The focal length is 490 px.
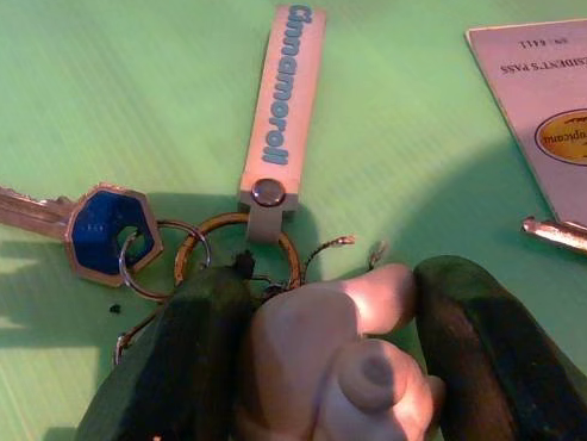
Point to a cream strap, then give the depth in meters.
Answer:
(282, 93), 0.137 meters

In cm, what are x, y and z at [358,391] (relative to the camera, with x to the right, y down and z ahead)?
(1.1, 2.8, 7.7)

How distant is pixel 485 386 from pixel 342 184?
0.077 meters

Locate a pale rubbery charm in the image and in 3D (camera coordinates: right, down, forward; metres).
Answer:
[330, 362], at (0.006, 0.025, 0.083)

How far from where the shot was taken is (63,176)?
0.415 feet

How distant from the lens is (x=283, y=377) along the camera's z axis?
0.083 m

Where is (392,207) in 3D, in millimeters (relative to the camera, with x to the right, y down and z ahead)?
(27, -3, 134)

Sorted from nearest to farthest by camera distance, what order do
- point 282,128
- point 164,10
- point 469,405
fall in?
1. point 469,405
2. point 282,128
3. point 164,10

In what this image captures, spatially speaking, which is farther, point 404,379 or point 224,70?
point 224,70

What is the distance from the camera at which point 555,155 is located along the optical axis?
148 mm

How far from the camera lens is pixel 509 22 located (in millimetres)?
178

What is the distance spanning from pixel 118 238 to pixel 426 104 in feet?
0.333

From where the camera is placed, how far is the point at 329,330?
3.43 inches

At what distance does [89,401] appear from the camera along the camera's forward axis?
0.333ft

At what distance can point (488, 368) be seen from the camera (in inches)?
2.63

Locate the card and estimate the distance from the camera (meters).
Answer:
[574,106], 0.159 meters

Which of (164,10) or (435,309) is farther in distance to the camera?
(164,10)

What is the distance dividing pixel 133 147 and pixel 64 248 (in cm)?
3.4

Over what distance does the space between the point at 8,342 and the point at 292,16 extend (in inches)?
4.68

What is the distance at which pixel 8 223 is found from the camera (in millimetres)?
115
